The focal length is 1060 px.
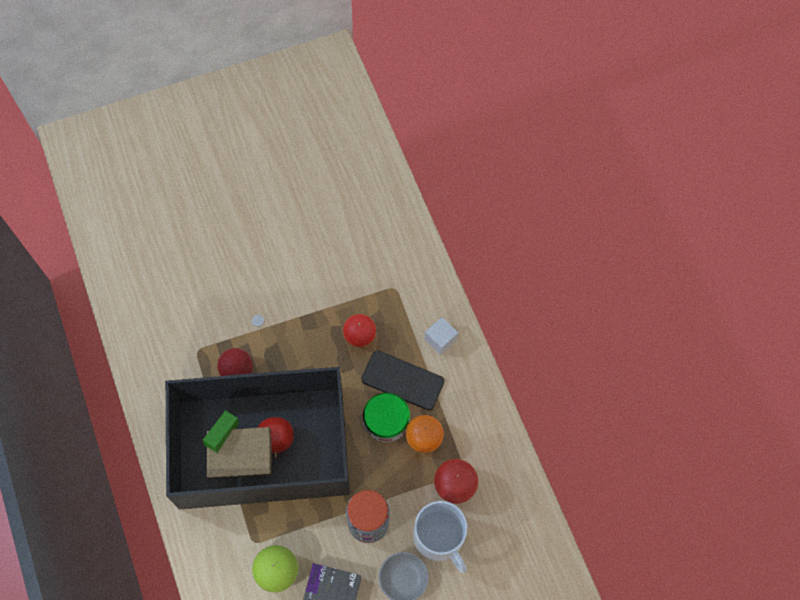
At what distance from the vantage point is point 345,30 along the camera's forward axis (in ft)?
7.321

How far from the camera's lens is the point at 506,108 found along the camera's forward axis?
9.765ft

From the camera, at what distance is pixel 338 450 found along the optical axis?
1.899 meters

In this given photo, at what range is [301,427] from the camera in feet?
6.276

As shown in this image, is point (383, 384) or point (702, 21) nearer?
point (383, 384)

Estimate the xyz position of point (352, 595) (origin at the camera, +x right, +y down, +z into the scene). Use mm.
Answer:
(-80, 497, 1782)

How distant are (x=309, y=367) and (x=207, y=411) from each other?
20.1 centimetres

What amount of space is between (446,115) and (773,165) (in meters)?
0.912

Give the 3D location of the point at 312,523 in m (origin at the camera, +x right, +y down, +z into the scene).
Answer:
(-0.153, 0.391, 1.853)

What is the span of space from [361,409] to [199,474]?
310mm

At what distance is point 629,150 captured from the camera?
2.933m

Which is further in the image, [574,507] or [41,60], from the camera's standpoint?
[574,507]

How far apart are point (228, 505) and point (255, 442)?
136mm

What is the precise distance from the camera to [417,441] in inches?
73.07

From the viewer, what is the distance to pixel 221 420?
71.39 inches

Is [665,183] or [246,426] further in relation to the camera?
[665,183]

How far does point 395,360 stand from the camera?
195.7cm
